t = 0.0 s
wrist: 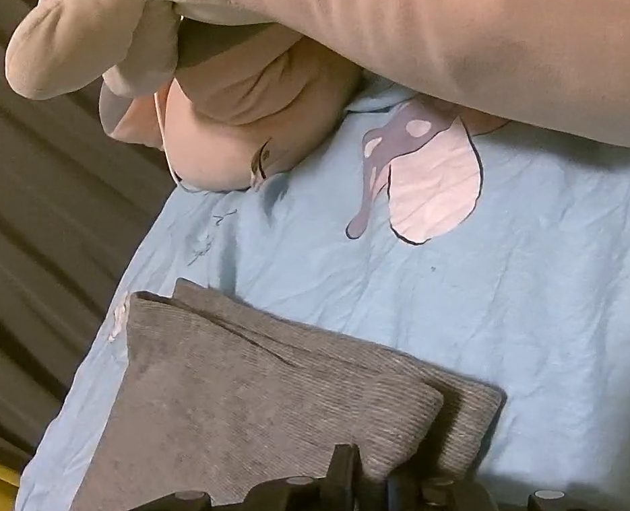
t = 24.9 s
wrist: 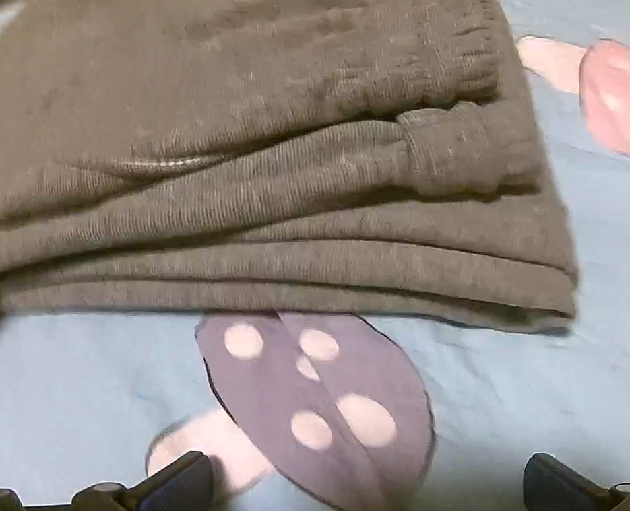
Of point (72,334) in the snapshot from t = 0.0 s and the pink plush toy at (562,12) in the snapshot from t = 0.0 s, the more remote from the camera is point (72,334) in the snapshot from t = 0.0 s.
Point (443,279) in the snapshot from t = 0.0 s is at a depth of 20 cm.
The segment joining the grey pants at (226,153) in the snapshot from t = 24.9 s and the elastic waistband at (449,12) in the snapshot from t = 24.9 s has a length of 10 cm.
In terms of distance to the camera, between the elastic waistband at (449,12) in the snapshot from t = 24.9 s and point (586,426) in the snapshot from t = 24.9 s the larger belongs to the elastic waistband at (449,12) in the snapshot from t = 24.9 s.
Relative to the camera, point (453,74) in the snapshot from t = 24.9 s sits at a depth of 17 cm.
